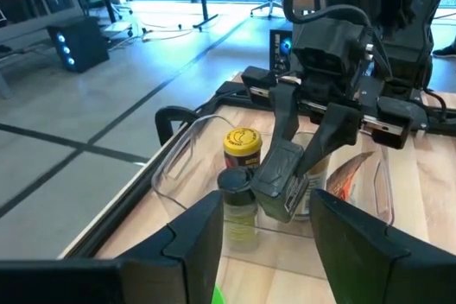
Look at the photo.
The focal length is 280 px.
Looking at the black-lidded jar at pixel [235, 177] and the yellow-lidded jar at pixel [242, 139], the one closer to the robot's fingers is the black-lidded jar.
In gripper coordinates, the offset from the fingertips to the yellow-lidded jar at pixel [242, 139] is 1.5 cm left, 5.2 cm down and 24.2 cm forward.
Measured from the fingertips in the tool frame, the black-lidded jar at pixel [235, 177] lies 2.2 cm left, 7.6 cm down and 18.2 cm forward.
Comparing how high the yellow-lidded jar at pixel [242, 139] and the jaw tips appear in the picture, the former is higher.
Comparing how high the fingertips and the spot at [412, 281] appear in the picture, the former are higher.
